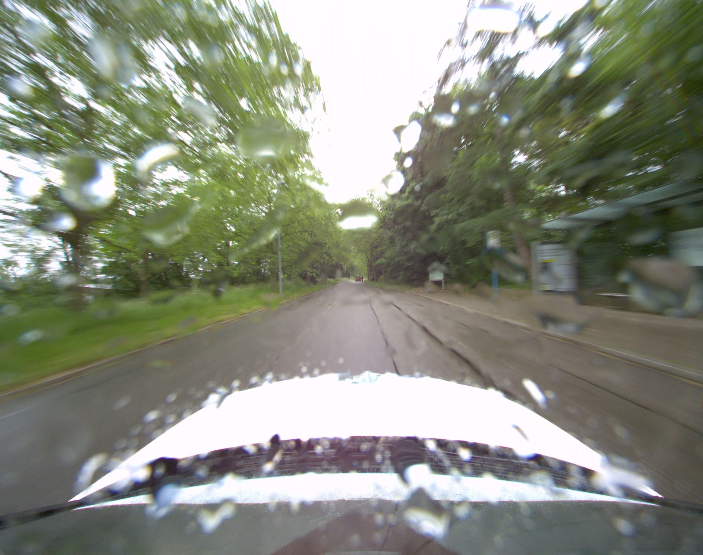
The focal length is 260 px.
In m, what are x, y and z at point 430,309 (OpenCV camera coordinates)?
(3.30, 1.48, 11.79)

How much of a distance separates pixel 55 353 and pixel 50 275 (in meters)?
26.7

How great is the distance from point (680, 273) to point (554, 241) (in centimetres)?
448

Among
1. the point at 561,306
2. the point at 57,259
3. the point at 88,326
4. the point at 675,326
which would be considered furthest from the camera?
the point at 57,259

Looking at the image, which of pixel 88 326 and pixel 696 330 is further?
pixel 88 326

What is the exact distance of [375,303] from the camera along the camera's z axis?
15.8m

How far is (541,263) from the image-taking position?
958 centimetres

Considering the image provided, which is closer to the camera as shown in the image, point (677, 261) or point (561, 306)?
point (677, 261)

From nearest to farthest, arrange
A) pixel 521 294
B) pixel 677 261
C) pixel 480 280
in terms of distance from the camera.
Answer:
pixel 677 261, pixel 521 294, pixel 480 280

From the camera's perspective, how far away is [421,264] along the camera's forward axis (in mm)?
23848

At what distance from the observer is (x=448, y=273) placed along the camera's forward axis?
21389mm

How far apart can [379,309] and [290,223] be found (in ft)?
56.0

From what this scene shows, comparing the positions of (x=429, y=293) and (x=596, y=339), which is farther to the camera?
(x=429, y=293)

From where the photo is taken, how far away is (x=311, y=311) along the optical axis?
40.3ft

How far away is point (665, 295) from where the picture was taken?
22.1 ft

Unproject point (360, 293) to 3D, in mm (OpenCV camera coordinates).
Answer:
(415, 1632, 24356)

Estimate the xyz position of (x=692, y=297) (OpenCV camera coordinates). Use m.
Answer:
(8.45, 0.53, 6.61)

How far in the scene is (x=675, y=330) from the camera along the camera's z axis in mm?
5394

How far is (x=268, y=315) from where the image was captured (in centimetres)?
1141

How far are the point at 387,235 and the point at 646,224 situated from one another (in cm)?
2192

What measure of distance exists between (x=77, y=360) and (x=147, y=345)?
147 centimetres

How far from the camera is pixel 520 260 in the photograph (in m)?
13.1

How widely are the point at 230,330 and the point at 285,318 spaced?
92.1 inches
